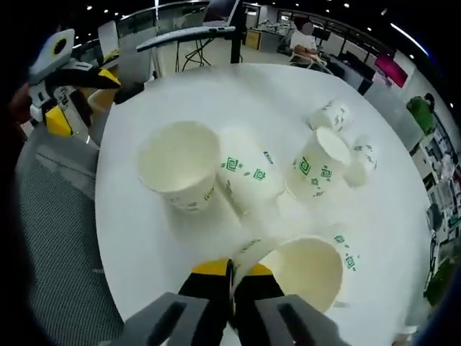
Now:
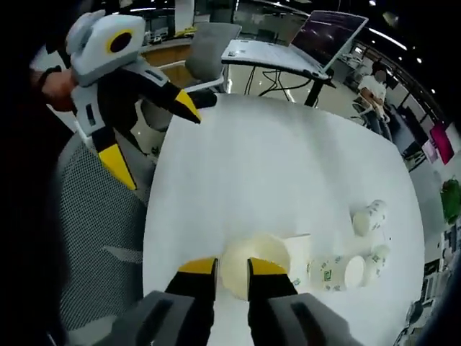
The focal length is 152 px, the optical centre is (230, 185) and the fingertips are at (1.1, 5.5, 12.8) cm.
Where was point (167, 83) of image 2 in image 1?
[92, 68]
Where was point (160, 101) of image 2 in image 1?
[88, 83]
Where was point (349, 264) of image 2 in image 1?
[318, 133]
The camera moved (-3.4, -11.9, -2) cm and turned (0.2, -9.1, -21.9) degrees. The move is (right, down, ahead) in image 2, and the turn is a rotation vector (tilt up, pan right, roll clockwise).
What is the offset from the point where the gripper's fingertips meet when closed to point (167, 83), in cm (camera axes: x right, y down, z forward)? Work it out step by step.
In image 1: (92, 68)
Lens distortion: too large to triangulate
Depth by eye ≈ 14.4 cm
Right of the camera ≈ -7.8 cm
Down from the camera ≈ -12.4 cm
From the fingertips = (right, down, depth) - fingertips = (-7.8, -12.4, 14.4) - (1.1, 5.5, 12.8) = (-8.9, -17.9, 1.6) cm
If I closed now, would that point be between the fingertips? no
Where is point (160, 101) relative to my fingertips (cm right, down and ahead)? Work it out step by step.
In image 1: (88, 83)
Lens distortion: too large to triangulate
Depth by eye ≈ 15.5 cm
Right of the camera ≈ -8.8 cm
Down from the camera ≈ -10.5 cm
From the fingertips = (right, down, depth) - fingertips = (-8.8, -10.5, 15.5) - (1.1, 5.5, 12.8) = (-9.9, -16.0, 2.7) cm
If I closed now, would that point be between the fingertips? no
